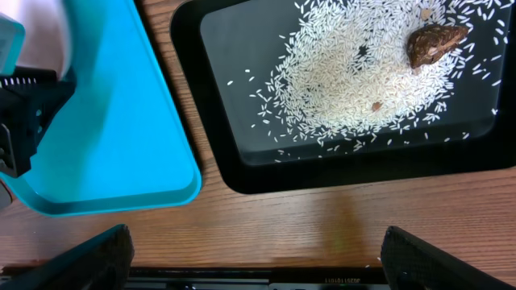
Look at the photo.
Fingertips: closer than 500 mm to the black tray at (244, 148)? Return a boolean.
True
